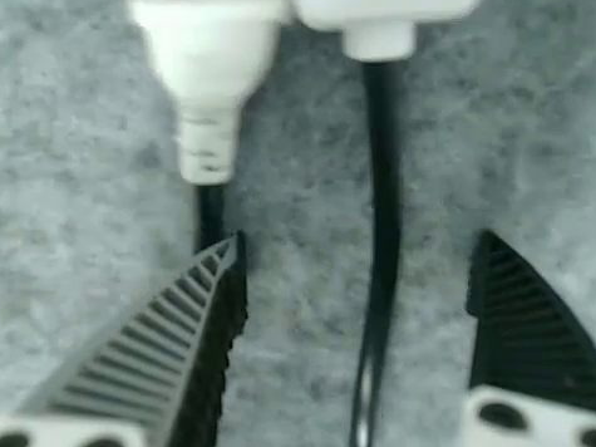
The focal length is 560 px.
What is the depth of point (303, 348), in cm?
12.7
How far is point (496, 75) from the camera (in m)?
0.105
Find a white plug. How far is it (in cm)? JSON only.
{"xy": [210, 21], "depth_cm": 8.7}
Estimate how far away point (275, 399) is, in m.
0.133
